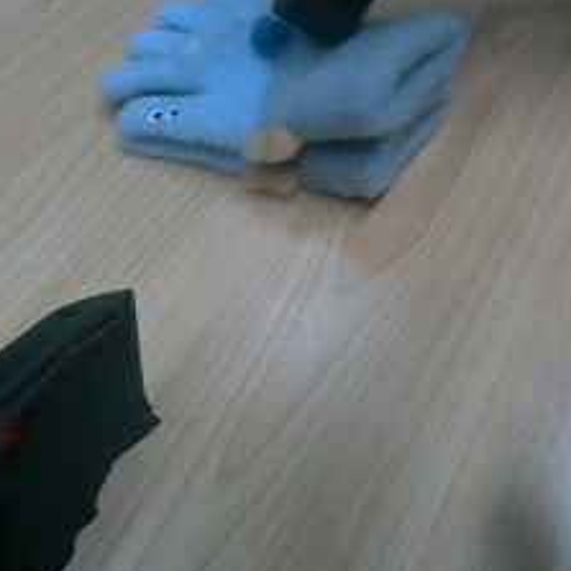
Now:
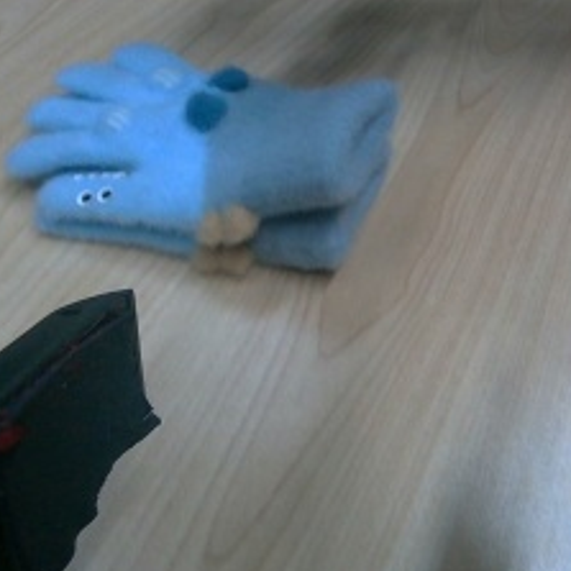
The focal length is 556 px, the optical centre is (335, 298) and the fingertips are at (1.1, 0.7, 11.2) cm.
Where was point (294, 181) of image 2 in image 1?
[332, 108]
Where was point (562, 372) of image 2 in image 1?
out of view
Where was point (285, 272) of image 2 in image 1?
[327, 198]
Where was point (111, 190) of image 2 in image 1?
[178, 110]
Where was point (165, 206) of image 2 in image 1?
[222, 125]
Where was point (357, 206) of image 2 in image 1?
[404, 140]
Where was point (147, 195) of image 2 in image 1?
[208, 115]
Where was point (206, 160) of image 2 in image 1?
[262, 84]
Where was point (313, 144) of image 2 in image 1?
[357, 74]
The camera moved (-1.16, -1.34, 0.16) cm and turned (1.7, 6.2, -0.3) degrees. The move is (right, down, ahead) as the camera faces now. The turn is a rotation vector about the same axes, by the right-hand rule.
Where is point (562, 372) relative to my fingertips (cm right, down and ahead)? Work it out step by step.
Same point in image 1: out of view, so can't triangulate
Depth by eye ≈ 15.0 cm
Right of the camera = (x − centre x) × depth / focal length = (562 − 335) × 15.0 / 556 = 6.1 cm
Down from the camera = (y − centre y) × depth / focal length = (372 − 298) × 15.0 / 556 = 2.0 cm
From the fingertips = (right, down, depth) − fingertips = (6.1, 2.0, 15.0) − (1.1, 0.7, 11.2) = (5.0, 1.3, 3.8) cm
Between the fingers? no
